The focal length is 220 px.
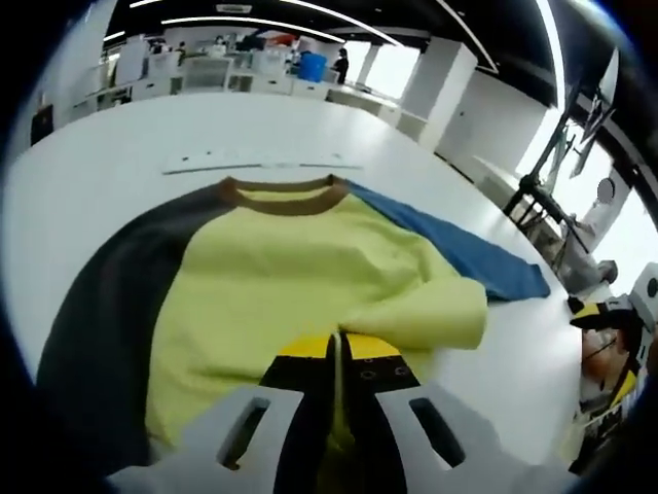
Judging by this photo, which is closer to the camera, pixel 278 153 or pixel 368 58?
pixel 278 153

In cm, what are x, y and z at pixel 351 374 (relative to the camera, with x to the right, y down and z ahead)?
(0.5, 5.2, 7.5)

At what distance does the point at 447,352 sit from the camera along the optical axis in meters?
0.139

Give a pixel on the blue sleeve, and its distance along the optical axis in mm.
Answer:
(468, 257), 237 mm

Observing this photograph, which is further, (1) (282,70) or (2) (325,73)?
(2) (325,73)

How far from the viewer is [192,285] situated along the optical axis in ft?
0.373

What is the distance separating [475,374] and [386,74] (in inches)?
220.15

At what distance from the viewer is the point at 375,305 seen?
0.128 metres

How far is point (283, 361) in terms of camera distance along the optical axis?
3.18 inches

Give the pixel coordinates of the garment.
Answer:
(298,278)

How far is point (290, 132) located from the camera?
0.367 meters

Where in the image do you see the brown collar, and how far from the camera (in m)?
[283, 198], 0.202 m

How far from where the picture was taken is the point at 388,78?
3.885m

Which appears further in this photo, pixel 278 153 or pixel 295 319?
pixel 278 153

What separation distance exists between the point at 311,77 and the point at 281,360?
250.5 cm

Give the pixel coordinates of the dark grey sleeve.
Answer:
(98, 309)

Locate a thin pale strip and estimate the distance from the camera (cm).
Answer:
[257,163], 24.8 cm

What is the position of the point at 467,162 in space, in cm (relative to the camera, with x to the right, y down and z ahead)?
(262.8, -163.1, 365.1)

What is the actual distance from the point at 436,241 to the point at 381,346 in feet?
0.558

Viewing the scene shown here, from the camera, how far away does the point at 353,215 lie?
8.38 inches

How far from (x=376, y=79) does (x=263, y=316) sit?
5681 millimetres

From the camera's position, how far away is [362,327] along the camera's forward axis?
11.0 centimetres
